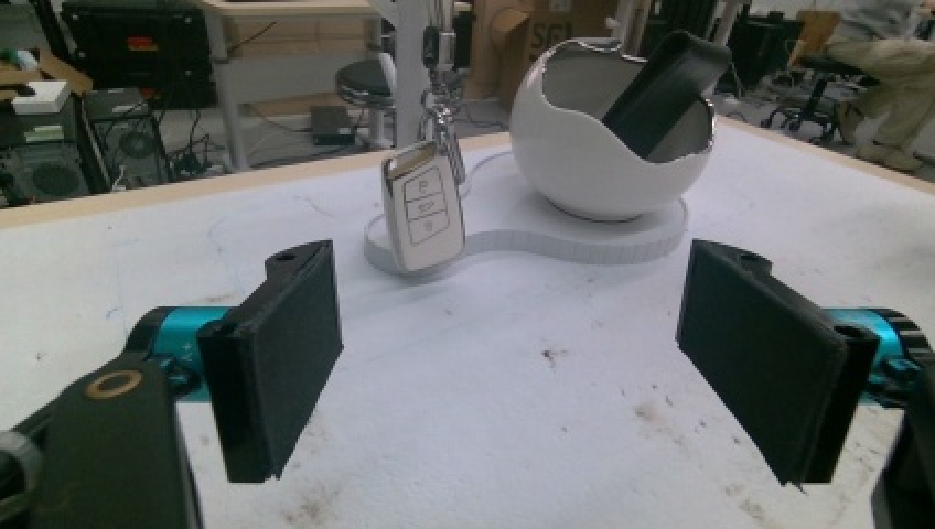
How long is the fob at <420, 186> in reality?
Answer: 0.064 m
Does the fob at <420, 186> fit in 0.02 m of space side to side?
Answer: no
